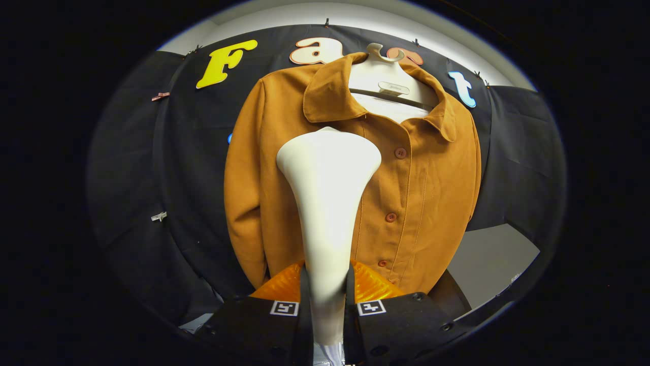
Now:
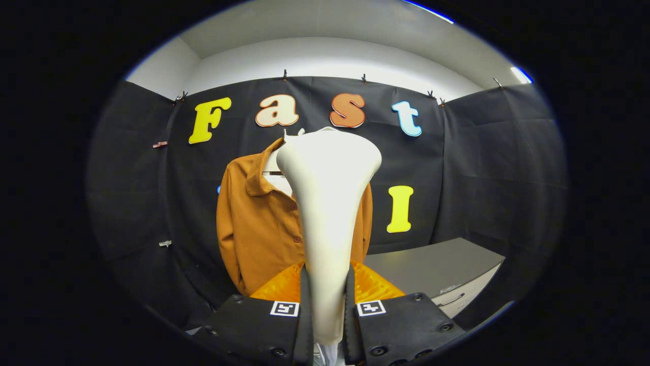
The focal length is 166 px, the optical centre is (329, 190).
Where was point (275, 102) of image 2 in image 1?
[316, 43]
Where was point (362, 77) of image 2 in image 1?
[415, 41]
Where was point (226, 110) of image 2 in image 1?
[250, 50]
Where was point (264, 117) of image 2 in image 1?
[302, 55]
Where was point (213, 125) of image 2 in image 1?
[231, 65]
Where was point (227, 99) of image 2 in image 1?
[253, 41]
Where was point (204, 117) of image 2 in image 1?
[220, 60]
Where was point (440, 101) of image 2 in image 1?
[485, 83]
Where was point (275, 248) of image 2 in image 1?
hidden
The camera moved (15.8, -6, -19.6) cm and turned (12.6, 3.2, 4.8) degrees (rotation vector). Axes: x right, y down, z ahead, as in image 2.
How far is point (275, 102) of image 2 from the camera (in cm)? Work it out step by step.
In image 1: (316, 43)
Lens distortion: too large to triangulate
Depth by eye ≈ 75.9 cm
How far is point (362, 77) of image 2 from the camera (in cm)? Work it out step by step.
In image 1: (415, 41)
Lens distortion: too large to triangulate
Depth by eye ≈ 82.7 cm
